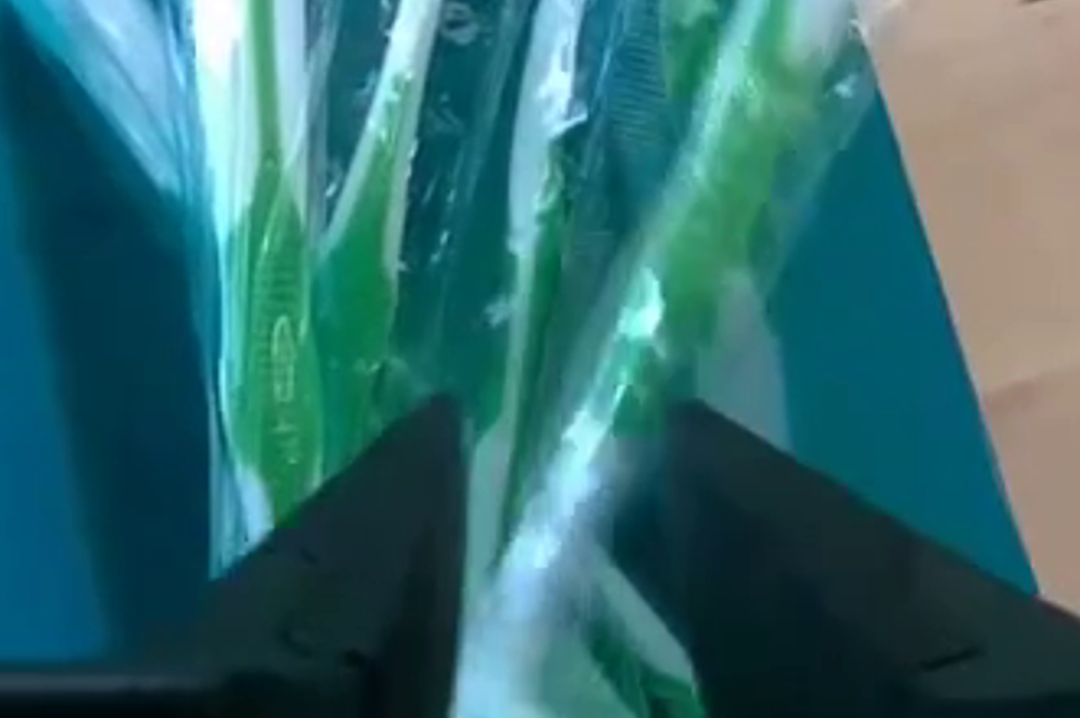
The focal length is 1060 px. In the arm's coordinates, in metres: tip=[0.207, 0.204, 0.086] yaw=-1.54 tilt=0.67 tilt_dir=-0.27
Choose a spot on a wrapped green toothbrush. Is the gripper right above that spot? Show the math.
Wrapped green toothbrush: pixel (605, 494)
Spot straight below the gripper: (560, 460)
Offset right in the image ~ 0.005 m
Offset up in the image ~ -0.004 m
Image right, in the arm's axes = (cos(yaw), sin(yaw)) = (cos(-1.54), sin(-1.54)) = (0.031, -1.000)
Image up, in the arm's axes = (-sin(yaw), cos(yaw)) = (1.000, 0.031)
Move = offset right * image right + offset up * image up = 0.005 * (0.031, -1.000) + (-0.004) * (1.000, 0.031) = (-0.004, -0.005) m
Goal = tip + move = (0.207, 0.204) + (-0.004, -0.005) = (0.203, 0.199) m
Distance to move = sqrt((-0.004)**2 + (-0.005)**2) = 0.006 m
Lined up (within 0.02 m)? 0.006 < 0.02, so yes
